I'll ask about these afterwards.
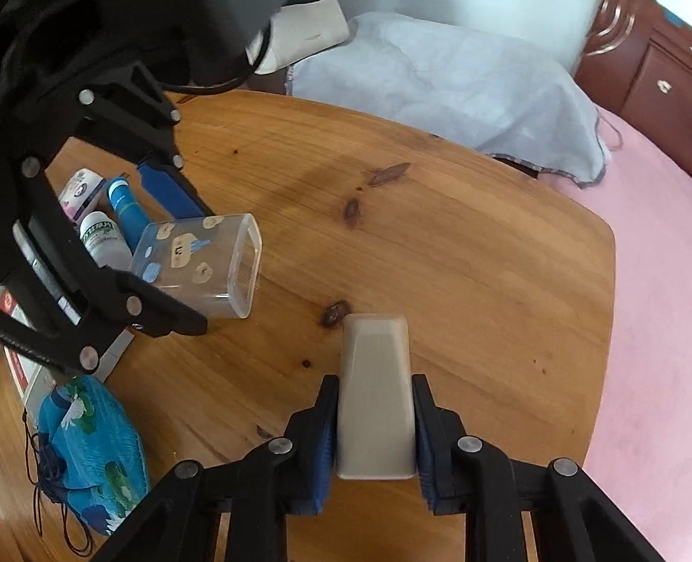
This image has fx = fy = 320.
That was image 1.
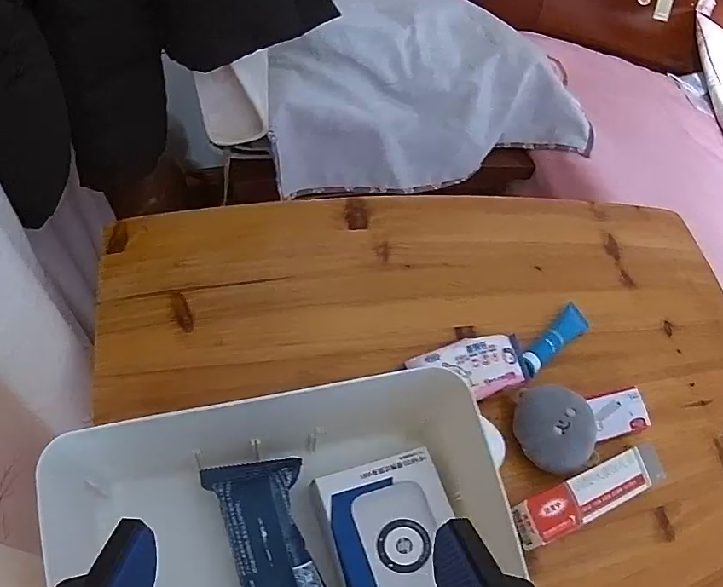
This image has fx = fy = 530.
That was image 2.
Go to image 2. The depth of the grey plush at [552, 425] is 32.0 cm.
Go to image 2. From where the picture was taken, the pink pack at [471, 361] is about 34.7 cm away.
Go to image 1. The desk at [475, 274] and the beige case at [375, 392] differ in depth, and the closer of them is the beige case.
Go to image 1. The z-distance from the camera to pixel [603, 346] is 12.2 cm.
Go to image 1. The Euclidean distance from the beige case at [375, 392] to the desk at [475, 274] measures 8.6 cm.
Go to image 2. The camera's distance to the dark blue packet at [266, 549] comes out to 25.4 cm.
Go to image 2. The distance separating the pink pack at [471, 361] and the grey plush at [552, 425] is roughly 6.9 cm.
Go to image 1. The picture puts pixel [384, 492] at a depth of 9.9 cm.
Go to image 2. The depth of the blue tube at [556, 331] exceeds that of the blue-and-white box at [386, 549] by 11.2 cm.
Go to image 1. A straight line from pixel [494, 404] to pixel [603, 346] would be 7.4 cm long.
